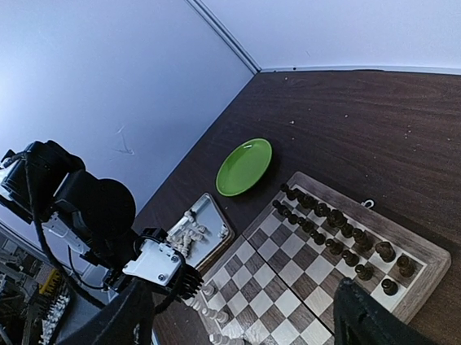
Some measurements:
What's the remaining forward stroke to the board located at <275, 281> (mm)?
179

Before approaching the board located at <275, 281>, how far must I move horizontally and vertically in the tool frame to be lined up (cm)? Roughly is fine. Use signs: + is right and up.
+5, -22

